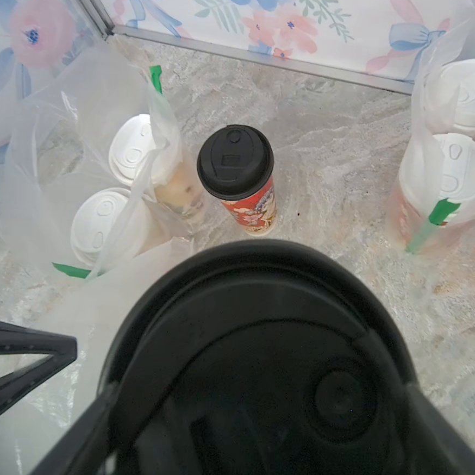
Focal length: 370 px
Operator: If the robot must leave behind whichever item appears nearer the bottom of the photo, which of the white-lidded cup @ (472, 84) or the black lid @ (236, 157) does it take?
Robot: The white-lidded cup.
Operator: Going sideways from the left border of the picture to the black lid, would the path cross the white-lidded cup's horizontal position?
Robot: No.
Operator: Cutting a strip off one side of this photo to lose the black lid but keep the white-lidded cup, which side should I cut, right or left?
Robot: Left.
